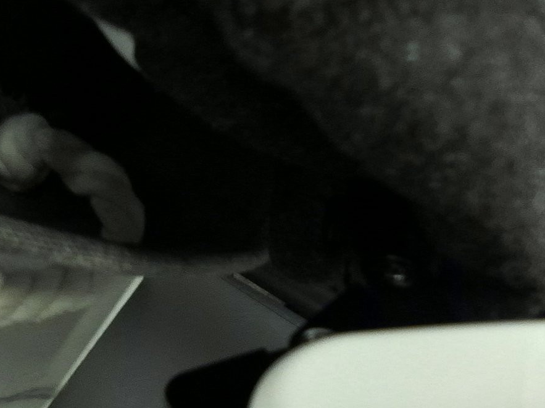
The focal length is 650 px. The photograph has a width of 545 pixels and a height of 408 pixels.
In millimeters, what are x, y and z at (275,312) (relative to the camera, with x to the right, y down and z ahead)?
(1, 62, 378)

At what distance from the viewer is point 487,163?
0.308 feet

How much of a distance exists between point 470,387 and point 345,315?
0.128 feet

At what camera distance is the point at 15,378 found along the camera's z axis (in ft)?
1.11

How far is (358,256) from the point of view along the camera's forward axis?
131 millimetres

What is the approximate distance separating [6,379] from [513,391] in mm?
315

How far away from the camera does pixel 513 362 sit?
0.268ft

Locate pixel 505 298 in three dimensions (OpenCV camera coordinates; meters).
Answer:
(0.037, 0.015, 0.115)

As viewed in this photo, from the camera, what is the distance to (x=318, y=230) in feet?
0.51

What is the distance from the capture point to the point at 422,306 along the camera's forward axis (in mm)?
111

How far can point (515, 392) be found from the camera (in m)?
0.08

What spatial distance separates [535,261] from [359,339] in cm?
3.8

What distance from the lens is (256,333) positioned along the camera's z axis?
1.230ft

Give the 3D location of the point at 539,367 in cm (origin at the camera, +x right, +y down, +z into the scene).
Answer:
(3.0, 1.9, 8.1)

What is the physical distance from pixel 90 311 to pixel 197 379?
0.925ft

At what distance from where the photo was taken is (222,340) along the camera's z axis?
0.38 metres

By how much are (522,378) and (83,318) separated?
319 millimetres
